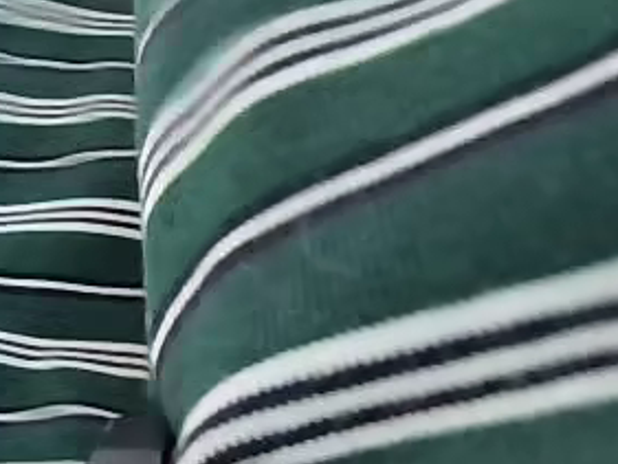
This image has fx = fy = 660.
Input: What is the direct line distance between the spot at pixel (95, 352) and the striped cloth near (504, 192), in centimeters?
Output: Just about 8.5 cm.
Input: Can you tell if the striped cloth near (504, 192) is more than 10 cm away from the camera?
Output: No
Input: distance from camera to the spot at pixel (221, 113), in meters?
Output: That's 0.093 m.
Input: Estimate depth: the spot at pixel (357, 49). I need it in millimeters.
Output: About 95 mm from the camera.
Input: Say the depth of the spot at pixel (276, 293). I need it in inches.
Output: About 2.8 in from the camera.
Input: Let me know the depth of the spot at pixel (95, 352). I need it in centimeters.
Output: The depth is 12.7 cm.
